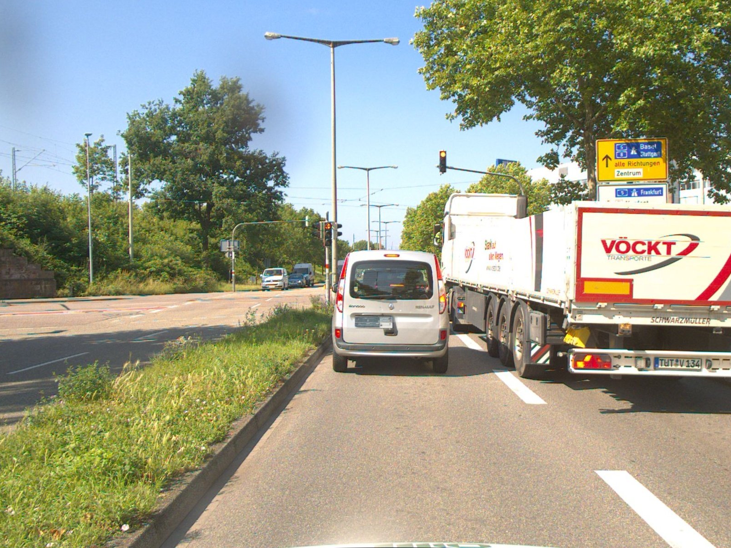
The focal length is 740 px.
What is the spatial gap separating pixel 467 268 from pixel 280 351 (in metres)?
7.12

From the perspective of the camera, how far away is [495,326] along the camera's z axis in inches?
510

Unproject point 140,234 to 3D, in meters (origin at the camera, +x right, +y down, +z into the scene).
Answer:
(-20.12, -3.35, 66.78)

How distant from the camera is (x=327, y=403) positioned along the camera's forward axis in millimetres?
8599

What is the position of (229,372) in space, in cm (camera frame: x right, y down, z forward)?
(-146, 101, 795)

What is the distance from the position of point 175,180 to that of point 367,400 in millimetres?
68853

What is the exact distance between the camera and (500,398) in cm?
903

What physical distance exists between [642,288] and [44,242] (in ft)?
160

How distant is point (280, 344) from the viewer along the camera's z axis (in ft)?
38.5

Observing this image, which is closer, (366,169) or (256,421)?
(256,421)

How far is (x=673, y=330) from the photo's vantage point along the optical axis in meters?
10.1

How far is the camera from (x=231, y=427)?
6.36m

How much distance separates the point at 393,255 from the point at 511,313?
210 centimetres

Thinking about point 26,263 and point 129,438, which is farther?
point 26,263

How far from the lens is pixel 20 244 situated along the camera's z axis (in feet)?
155

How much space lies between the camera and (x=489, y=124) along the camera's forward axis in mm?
27470

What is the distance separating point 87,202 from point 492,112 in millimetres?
46826

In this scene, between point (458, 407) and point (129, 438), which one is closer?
point (129, 438)

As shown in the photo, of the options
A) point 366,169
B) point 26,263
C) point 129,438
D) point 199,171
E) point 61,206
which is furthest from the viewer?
point 199,171

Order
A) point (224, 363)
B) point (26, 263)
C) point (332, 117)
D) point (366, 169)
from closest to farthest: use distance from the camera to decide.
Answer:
1. point (224, 363)
2. point (332, 117)
3. point (26, 263)
4. point (366, 169)

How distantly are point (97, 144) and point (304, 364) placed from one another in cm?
5577

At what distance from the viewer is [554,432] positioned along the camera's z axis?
6.95 m

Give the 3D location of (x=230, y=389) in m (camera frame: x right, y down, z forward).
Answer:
(-1.37, 1.12, 7.60)
